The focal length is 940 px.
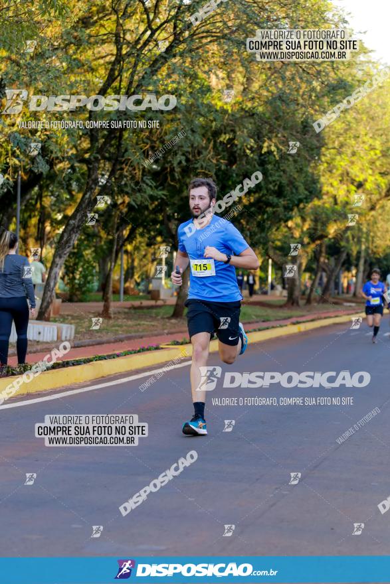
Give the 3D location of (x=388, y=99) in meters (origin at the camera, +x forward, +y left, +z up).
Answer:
(39.31, -8.07, 8.03)

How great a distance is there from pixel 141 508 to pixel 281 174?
21.8 meters

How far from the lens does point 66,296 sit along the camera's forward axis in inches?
1567

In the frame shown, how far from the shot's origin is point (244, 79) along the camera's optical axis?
2105 cm

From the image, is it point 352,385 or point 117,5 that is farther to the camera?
point 117,5

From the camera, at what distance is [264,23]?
1881 cm

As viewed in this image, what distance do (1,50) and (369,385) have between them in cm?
798

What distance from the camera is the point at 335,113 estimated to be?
23.9 m

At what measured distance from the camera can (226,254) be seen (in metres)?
8.04

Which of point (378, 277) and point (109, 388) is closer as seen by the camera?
point (109, 388)

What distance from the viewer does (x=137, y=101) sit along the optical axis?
20.2 metres

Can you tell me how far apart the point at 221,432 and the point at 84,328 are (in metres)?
12.8

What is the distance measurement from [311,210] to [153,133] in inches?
634

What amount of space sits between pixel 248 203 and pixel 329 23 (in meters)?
9.28

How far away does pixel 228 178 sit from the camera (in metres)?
26.8

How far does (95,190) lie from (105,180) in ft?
7.49

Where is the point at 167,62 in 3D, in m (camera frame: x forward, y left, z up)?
(18.70, 0.54, 4.57)

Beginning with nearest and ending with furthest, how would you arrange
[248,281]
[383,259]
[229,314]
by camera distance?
[229,314] < [248,281] < [383,259]

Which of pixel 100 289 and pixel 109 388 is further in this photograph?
pixel 100 289

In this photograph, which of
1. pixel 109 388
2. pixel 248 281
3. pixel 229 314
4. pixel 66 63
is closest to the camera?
pixel 229 314

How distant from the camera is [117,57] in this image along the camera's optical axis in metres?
19.7

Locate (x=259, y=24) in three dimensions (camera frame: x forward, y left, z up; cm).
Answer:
(1888, -129, 537)

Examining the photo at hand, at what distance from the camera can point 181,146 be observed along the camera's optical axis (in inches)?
853
